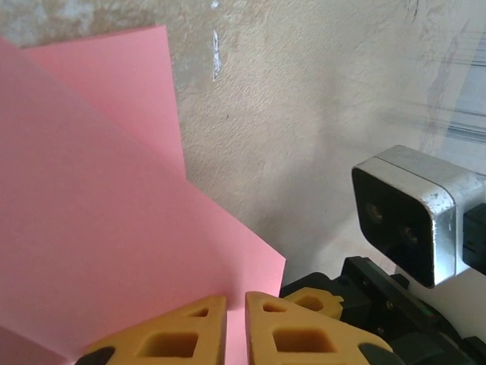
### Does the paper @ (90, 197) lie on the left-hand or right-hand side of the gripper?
left

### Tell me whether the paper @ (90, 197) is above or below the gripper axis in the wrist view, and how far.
up by 4.2 cm

